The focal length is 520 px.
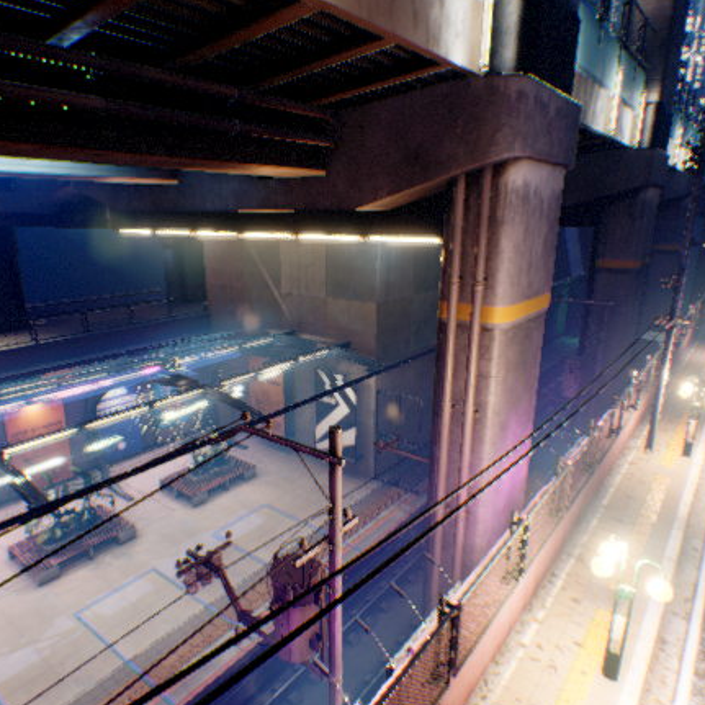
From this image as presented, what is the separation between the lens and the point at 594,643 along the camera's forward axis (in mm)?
8774

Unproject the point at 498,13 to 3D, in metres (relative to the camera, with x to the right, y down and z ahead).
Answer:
(2.56, -5.99, 9.66)

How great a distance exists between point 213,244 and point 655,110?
2182cm

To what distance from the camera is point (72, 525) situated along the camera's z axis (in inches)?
807

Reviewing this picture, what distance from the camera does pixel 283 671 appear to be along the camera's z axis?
16.7m

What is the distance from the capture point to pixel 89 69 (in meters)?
7.27

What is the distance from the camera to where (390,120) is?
1078cm

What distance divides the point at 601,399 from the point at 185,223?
18.7 m

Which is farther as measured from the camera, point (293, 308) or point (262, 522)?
point (293, 308)

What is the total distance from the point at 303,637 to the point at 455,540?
15.6 ft

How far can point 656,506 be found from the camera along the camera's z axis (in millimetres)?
13075

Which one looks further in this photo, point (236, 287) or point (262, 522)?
point (236, 287)

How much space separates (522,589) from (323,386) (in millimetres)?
17681

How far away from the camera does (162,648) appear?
1576cm

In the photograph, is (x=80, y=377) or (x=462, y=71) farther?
(x=80, y=377)

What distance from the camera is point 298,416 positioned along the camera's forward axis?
28.8m

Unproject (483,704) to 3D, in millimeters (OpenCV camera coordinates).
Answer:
(1917, 5192, 7584)

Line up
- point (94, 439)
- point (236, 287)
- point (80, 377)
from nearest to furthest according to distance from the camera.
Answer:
1. point (80, 377)
2. point (94, 439)
3. point (236, 287)

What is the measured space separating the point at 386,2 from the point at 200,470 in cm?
2161

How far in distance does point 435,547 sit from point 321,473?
49.4 feet

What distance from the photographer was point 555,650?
862 cm

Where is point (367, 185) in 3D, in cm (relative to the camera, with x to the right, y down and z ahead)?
(29, -355, 1139)

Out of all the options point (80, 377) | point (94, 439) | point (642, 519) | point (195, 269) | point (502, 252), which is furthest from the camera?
point (195, 269)
